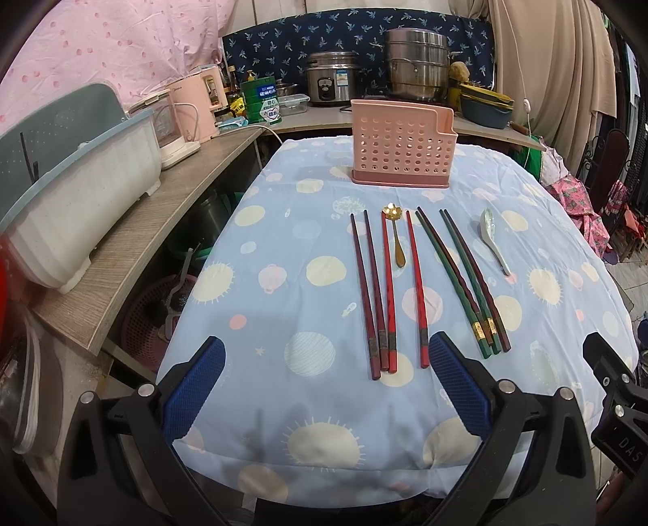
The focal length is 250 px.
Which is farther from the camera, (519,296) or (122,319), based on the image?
(122,319)

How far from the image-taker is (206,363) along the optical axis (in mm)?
91

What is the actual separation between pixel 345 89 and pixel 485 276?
96.2 centimetres

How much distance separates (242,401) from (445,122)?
522 millimetres

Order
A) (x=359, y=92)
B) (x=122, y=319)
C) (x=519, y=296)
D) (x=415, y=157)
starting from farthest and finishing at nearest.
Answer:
1. (x=359, y=92)
2. (x=122, y=319)
3. (x=415, y=157)
4. (x=519, y=296)

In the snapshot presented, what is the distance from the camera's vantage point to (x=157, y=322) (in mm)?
580

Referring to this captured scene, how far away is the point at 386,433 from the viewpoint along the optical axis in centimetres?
16.3

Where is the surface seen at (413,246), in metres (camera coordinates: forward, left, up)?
(0.305, -0.114, 0.020)

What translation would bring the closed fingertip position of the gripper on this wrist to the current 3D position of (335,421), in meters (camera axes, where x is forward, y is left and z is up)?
(0.044, -0.009, -0.096)

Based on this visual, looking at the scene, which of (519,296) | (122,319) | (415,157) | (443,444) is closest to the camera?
(443,444)

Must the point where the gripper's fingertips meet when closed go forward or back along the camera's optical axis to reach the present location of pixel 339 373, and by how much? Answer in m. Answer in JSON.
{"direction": "forward", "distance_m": 0.075}

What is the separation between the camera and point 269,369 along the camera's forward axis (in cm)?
21.3

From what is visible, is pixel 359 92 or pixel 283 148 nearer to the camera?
pixel 283 148

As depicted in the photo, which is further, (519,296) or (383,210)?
(383,210)

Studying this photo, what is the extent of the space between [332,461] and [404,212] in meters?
0.334

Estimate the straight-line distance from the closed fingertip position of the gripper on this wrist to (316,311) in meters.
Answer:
0.124

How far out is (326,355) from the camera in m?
0.220

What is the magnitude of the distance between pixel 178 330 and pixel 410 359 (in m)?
0.255

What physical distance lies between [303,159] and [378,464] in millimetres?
549

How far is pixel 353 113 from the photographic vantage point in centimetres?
34.3

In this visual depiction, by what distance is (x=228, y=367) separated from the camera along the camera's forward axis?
21.5cm

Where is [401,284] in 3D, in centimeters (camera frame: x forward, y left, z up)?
(26.9, -8.6, -2.4)

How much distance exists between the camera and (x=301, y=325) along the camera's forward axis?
0.800 ft

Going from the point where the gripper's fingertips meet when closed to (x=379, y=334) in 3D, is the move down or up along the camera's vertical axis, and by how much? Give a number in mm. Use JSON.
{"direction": "down", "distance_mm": 33}

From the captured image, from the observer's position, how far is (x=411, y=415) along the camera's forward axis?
0.561 feet

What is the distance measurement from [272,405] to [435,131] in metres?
0.434

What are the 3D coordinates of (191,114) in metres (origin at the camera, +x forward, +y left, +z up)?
(0.575, 0.402, 0.447)
